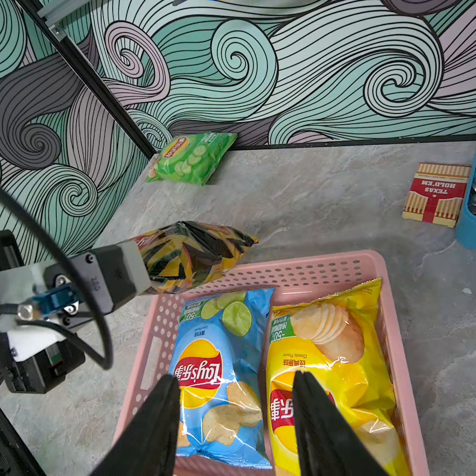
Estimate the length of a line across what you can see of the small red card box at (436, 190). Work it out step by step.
Real size ≈ 9.5 cm
Edges: (428, 223), (443, 163)
Size in the image = √((443 − 428)² + (223 − 163)²) = 62 px
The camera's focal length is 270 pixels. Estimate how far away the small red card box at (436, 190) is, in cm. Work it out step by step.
Depth = focal length × real size / size in the image = 270 × 9.5 / 62 = 41.4 cm
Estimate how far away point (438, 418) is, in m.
0.29
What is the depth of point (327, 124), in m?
0.56
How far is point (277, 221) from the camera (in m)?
0.50
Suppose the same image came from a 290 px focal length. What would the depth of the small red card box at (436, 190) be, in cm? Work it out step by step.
Depth = focal length × real size / size in the image = 290 × 9.5 / 62 = 44.4 cm
